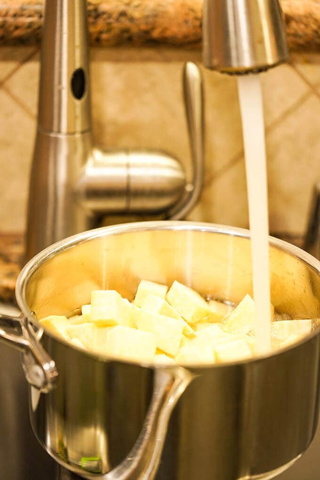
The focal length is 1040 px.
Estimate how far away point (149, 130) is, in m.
0.767
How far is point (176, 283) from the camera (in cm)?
61.9
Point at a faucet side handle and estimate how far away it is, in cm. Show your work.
Pixel: (194, 140)
Edges: (183, 217), (195, 65)
Apparent size = √((195 - 183)² + (217 - 65)²) = 152 px
True size ≈ 10.5 cm
Distance = focal length × true size / apparent size = 1040 × 10.5 / 152 = 71.8 cm
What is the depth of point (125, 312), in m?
0.580
